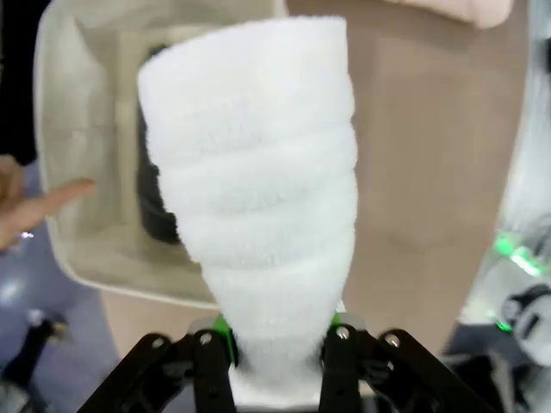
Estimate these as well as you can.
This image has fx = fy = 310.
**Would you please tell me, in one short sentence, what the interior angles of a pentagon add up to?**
The interior angles of a pentagon add up to 540 degrees.

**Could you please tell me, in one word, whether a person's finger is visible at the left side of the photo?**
Yes

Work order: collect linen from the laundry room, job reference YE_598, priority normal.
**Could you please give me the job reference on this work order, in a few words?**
YE_598

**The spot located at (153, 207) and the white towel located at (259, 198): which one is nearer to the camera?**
white towel

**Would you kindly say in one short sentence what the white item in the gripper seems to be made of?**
It seems to be made of soft, fluffy fabric.

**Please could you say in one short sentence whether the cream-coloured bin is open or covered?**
The bin is open at the top.

